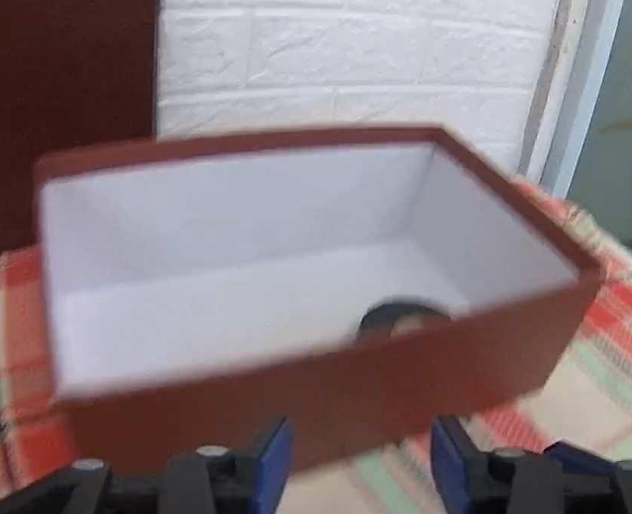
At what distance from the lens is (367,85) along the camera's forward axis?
0.54m

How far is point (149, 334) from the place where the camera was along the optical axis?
1.139 feet

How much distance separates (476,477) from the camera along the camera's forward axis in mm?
97

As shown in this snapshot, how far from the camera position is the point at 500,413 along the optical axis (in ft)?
1.07

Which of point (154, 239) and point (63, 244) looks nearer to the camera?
point (63, 244)

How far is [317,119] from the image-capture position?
1.764ft

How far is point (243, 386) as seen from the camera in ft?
0.66

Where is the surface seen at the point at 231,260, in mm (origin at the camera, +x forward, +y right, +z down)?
(400, -60, 2)

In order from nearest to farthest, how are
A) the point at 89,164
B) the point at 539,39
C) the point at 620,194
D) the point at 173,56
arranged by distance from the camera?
the point at 89,164 < the point at 173,56 < the point at 539,39 < the point at 620,194

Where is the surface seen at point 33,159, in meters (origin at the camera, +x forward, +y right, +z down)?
(0.393, -0.218, -0.077)

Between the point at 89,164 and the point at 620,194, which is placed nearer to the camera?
the point at 89,164

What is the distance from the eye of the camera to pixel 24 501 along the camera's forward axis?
7.7cm

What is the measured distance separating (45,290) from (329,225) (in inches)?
9.34

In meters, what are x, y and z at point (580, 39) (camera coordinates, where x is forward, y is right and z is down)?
(0.621, 0.326, -0.281)

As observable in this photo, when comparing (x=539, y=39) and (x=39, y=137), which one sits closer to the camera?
(x=39, y=137)

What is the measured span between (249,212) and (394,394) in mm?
177

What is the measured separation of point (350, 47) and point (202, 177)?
24.3cm

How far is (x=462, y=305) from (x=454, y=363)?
14.6 centimetres

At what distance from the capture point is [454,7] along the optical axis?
539mm

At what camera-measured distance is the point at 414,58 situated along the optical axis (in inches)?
21.76

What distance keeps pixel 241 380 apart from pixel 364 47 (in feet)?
1.34

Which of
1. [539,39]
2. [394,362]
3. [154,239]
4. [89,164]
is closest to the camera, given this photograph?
[394,362]

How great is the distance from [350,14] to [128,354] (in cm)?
35.7
